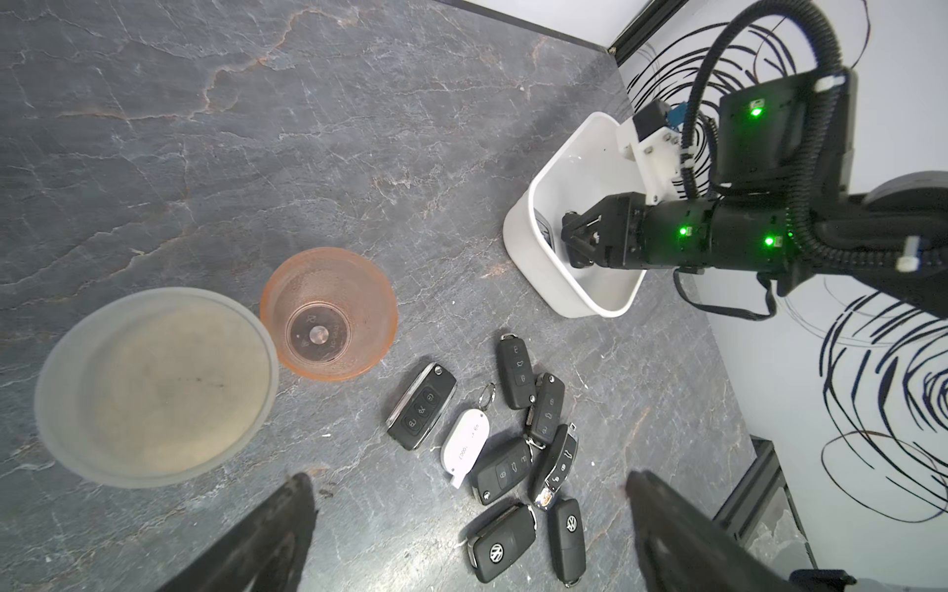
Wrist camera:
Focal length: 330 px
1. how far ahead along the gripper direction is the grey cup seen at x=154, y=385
Looks like 2.8 cm.
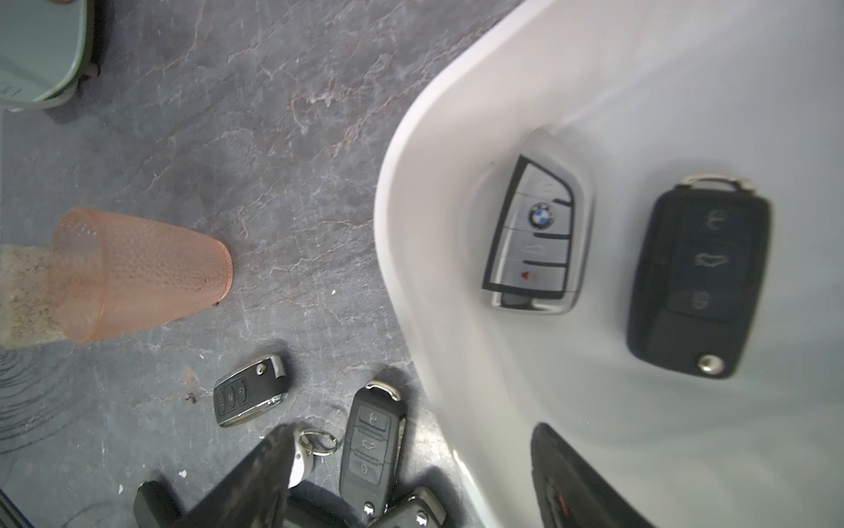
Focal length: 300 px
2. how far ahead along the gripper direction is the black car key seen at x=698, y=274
Looks like 3.3 cm.
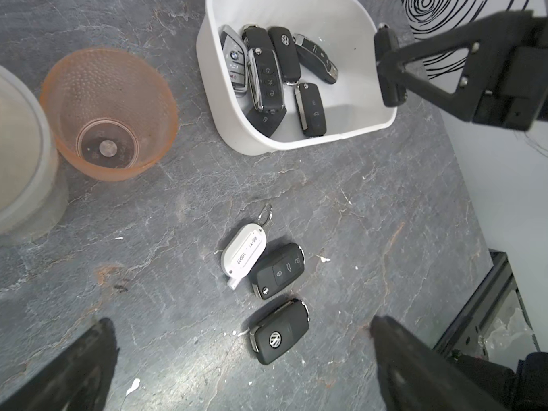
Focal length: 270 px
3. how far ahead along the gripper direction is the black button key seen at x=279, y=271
Looks like 13.6 cm.
